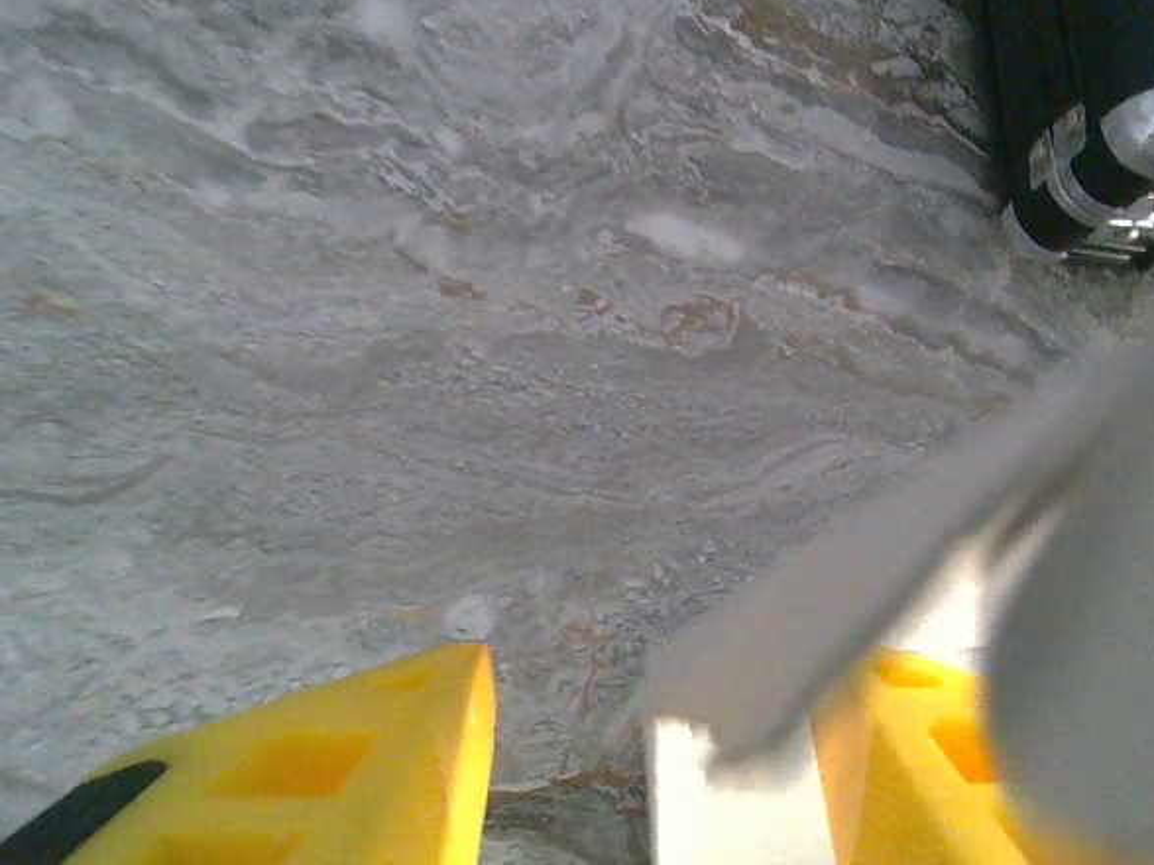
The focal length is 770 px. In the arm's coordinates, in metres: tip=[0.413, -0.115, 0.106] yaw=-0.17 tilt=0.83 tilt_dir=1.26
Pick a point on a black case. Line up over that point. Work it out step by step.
Black case: at (1121, 20)
Where the gripper would land: (593, 689)
Offset right in the image ~ 0.118 m
Offset up in the image ~ 0.148 m
Image right, in the arm's axes = (cos(yaw), sin(yaw)) = (cos(-0.17), sin(-0.17)) = (0.986, -0.169)
Image up, in the arm's axes = (-sin(yaw), cos(yaw)) = (0.169, 0.986)
Move = offset right * image right + offset up * image up = 0.118 * (0.986, -0.169) + 0.148 * (0.169, 0.986) = (0.141, 0.126) m
Goal = tip + move = (0.413, -0.115) + (0.141, 0.126) = (0.554, 0.011) m
Length of the move = sqrt(0.141**2 + 0.126**2) = 0.189 m
Lined up before the move (within 0.02 m)? 0.189 >= 0.02, so no
